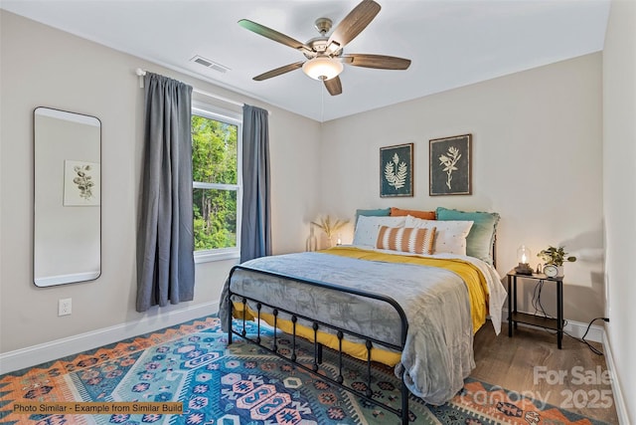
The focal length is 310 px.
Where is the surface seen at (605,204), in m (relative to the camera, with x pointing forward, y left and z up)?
(2.46, -2.31, 0.06)

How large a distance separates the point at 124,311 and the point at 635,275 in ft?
11.3

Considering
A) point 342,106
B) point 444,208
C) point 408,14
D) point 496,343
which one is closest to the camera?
point 408,14

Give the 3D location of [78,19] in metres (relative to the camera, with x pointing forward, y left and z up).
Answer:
(2.28, 1.79, 1.44)

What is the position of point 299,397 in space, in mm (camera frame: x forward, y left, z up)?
(1853, 111, -1119)

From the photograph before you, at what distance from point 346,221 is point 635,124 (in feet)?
11.0

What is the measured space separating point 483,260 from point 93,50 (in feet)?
12.7

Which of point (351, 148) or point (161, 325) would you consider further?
point (351, 148)

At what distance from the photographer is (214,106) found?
341 cm

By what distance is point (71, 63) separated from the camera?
2.43 metres

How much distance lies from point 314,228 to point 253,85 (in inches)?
85.7

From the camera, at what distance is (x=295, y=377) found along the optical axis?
2.07 meters

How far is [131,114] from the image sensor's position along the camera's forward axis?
109 inches

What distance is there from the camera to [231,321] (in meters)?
2.55

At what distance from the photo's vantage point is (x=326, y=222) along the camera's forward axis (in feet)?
15.0

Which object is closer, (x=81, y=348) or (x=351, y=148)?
(x=81, y=348)

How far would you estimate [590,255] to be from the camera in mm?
2719

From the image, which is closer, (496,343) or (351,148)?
(496,343)

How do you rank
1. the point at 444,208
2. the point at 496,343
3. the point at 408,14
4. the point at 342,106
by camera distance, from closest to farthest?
the point at 408,14
the point at 496,343
the point at 444,208
the point at 342,106

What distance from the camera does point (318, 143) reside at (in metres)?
4.79

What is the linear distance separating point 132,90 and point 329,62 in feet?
6.08

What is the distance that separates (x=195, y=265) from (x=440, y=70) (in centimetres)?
321

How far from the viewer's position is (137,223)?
2.81 m
